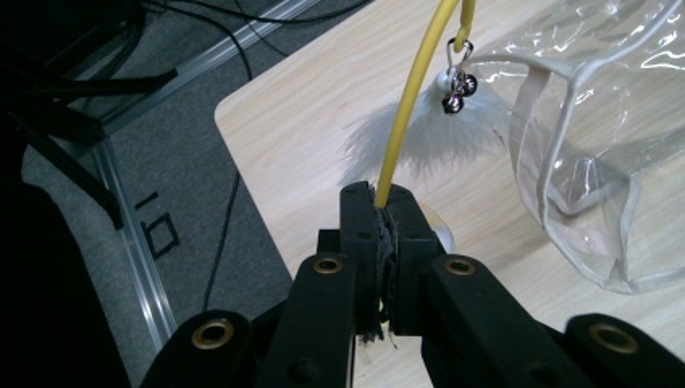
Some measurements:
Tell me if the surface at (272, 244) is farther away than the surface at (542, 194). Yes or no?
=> yes
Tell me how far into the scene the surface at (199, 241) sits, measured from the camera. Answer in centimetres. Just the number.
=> 112.0
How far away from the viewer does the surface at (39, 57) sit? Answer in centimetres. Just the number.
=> 122.4
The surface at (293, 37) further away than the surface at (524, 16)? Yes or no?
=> yes
